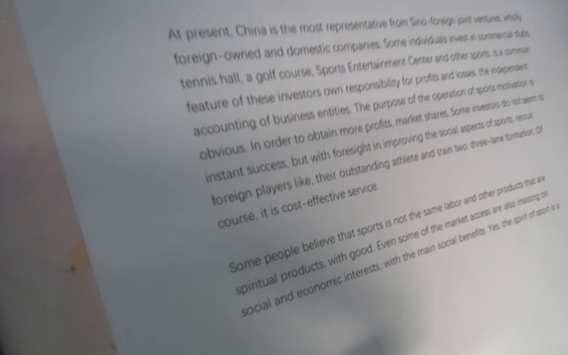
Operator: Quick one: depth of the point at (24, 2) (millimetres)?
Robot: 105 mm
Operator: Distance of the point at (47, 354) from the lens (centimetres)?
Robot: 9.0 cm
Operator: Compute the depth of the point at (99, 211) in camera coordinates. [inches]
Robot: 3.9 in
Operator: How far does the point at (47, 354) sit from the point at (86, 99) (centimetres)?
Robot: 6.1 cm
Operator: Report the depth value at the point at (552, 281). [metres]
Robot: 0.135 m
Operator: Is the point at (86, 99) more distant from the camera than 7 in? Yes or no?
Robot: no
